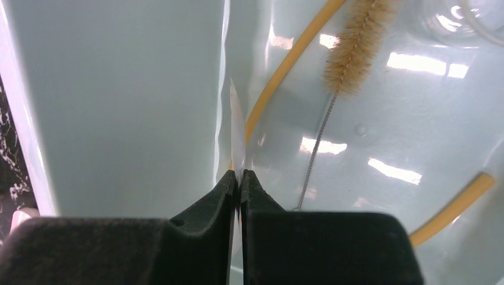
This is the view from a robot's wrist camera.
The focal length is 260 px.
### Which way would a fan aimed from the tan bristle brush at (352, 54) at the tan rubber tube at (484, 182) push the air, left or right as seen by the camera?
Right.

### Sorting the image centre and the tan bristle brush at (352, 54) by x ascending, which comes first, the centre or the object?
The centre.

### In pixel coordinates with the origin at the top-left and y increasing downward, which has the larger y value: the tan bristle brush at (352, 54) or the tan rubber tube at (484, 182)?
The tan rubber tube.

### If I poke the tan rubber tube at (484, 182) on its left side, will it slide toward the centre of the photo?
No.

